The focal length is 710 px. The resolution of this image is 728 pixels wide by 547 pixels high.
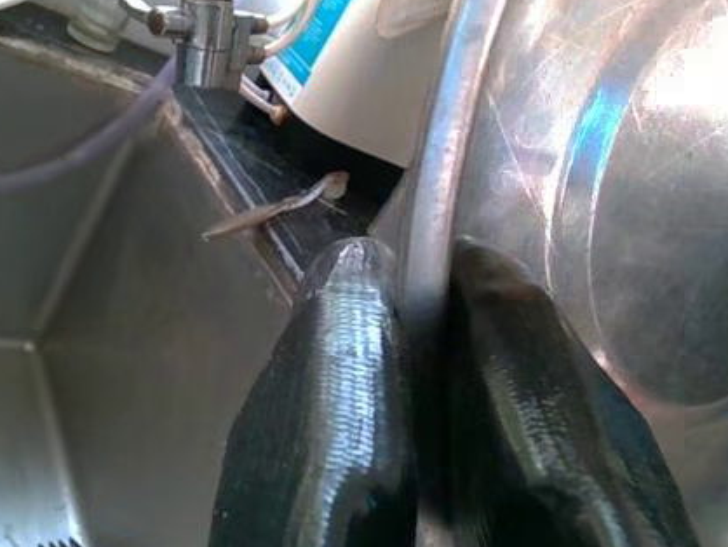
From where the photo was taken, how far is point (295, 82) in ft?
1.47

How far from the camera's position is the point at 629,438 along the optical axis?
0.06 metres

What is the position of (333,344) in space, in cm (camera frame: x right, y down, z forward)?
(-0.3, 0.7, 6.8)

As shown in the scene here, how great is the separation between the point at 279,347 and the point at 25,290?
490 millimetres

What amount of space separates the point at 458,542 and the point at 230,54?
0.29m

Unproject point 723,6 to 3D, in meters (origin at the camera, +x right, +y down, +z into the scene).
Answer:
(0.068, -0.050, 0.127)

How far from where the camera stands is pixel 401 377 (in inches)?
2.62

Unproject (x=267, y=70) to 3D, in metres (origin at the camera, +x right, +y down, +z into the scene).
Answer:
(-0.069, -0.144, 0.481)

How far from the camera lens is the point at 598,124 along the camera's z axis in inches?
4.76

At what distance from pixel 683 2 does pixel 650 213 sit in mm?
39

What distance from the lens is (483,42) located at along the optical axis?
2.85 inches

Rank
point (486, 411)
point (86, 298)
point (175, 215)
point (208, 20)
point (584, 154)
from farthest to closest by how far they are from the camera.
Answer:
point (86, 298) → point (175, 215) → point (208, 20) → point (584, 154) → point (486, 411)

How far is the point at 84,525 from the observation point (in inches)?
16.93

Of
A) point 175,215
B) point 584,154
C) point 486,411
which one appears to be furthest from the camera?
point 175,215

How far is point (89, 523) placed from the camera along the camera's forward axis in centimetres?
42.7

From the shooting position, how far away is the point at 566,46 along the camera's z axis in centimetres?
11.2

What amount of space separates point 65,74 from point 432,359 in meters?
0.41

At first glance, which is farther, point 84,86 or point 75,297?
point 75,297

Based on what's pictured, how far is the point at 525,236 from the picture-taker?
0.384 ft

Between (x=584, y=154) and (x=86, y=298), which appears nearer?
(x=584, y=154)

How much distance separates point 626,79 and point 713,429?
76 millimetres
